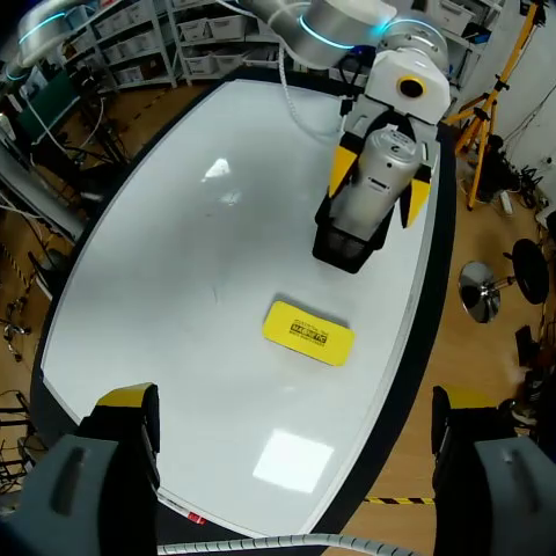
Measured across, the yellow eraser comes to 4.8 cm.
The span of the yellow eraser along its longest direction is 10.8 cm.
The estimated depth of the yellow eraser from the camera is 28.8 cm.
